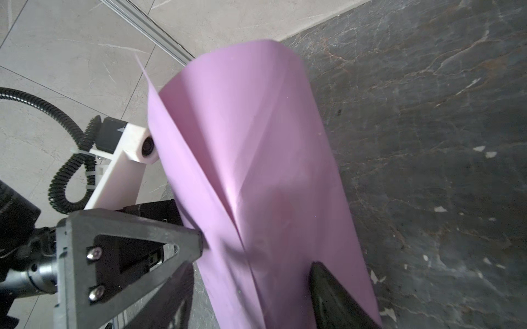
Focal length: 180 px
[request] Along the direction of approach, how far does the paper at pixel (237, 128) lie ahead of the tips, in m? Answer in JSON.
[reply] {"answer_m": 0.019}
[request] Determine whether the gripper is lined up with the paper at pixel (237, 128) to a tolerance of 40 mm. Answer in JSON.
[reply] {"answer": false}
